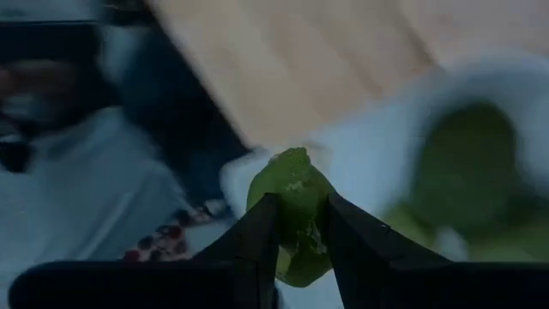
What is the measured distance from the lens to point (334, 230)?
90 millimetres

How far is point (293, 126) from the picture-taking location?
25.7 cm

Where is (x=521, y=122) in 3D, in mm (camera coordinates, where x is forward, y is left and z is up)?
(146, -127, 18)

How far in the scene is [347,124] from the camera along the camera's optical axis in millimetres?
217

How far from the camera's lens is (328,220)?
0.095 meters

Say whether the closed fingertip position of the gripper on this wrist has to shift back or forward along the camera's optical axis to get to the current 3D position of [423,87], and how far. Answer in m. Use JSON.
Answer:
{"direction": "forward", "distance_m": 0.062}

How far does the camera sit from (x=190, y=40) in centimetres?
31.6

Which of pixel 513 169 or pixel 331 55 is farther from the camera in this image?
pixel 331 55

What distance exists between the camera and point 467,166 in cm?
17.0

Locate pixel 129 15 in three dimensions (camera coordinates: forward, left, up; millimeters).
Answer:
(324, 174, 165)

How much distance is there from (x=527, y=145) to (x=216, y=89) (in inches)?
10.77

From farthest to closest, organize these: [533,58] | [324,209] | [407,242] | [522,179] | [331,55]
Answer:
[331,55] > [522,179] > [533,58] > [324,209] > [407,242]

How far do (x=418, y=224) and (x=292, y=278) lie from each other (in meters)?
0.146

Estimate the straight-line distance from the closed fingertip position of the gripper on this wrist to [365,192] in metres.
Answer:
0.135

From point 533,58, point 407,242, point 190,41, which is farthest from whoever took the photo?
point 190,41

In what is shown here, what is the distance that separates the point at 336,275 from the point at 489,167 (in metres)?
0.132

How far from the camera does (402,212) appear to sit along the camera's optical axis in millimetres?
212

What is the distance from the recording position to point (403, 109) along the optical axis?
0.605ft

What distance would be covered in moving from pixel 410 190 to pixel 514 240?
2.51 inches

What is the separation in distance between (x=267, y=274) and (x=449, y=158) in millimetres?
154

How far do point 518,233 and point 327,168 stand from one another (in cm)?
13.5

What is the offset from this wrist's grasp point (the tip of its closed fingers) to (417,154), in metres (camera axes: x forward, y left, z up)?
(0.080, -0.084, 0.020)

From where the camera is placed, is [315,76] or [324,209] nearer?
[324,209]

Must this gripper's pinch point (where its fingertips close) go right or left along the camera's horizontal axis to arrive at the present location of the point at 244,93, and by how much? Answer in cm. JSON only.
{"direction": "left", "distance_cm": 4.5}

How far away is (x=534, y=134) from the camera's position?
14.4 centimetres

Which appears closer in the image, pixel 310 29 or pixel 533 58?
pixel 533 58

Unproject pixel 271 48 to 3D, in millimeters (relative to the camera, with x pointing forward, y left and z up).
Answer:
(241, 6, 92)
